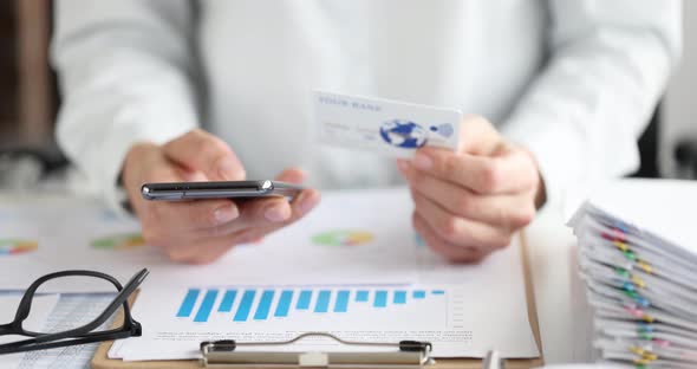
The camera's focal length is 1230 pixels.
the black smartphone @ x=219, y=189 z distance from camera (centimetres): 65.7
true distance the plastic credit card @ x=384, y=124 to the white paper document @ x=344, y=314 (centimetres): 11.1
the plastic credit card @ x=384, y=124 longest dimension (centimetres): 8.3
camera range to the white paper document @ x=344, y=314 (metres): 0.669
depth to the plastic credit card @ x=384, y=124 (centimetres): 70.0
